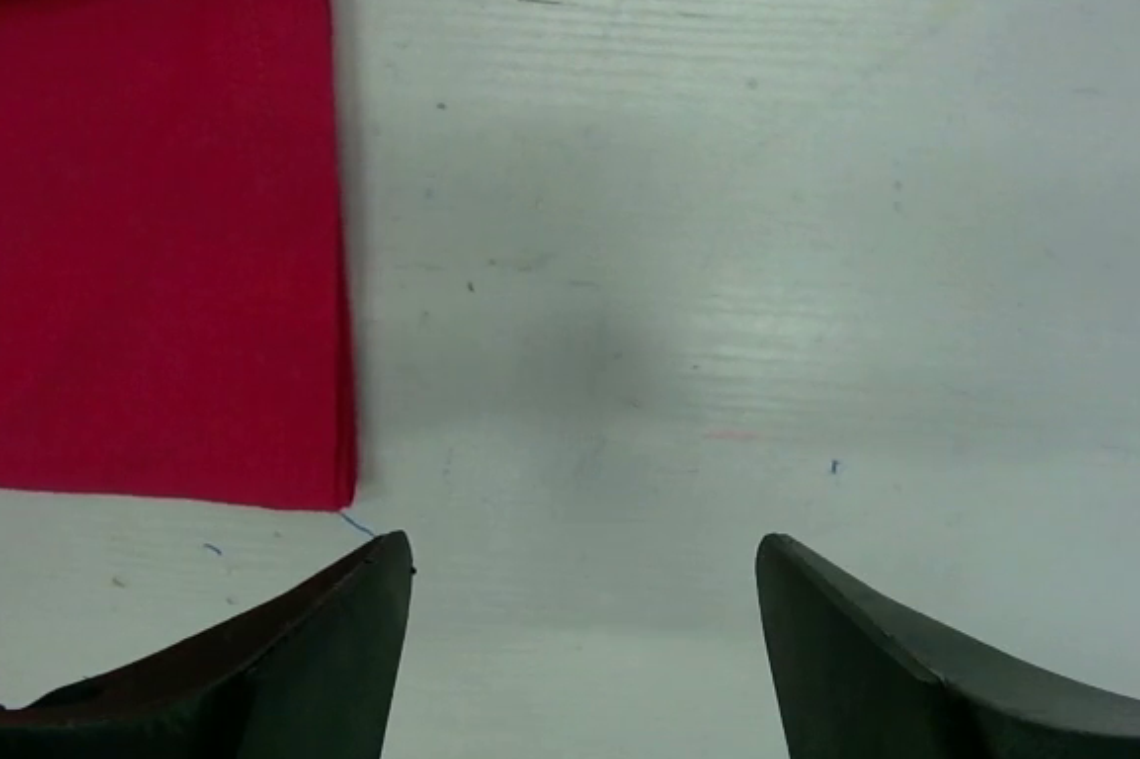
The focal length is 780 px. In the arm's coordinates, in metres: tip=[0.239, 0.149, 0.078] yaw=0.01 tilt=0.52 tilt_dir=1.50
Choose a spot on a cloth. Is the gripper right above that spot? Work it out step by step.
Cloth: at (147, 323)
Spot straight below the gripper: (573, 430)
Gap right in the image ≈ -0.108 m
Gap up in the image ≈ 0.033 m
Image right, in the arm's axes = (cos(yaw), sin(yaw)) = (cos(0.01), sin(0.01)) = (1.000, 0.010)
Image up, in the arm's axes = (-sin(yaw), cos(yaw)) = (-0.010, 1.000)
Move = gap right × image right + gap up × image up = -0.108 × (1.000, 0.010) + 0.033 × (-0.010, 1.000) = (-0.108, 0.032) m
Target = tip + move = (0.239, 0.149) + (-0.108, 0.032) = (0.131, 0.181) m
Distance to move = √((-0.108)² + 0.032²) = 0.113 m
Lined up (within 0.02 m)? 0.113 ≥ 0.02, so no
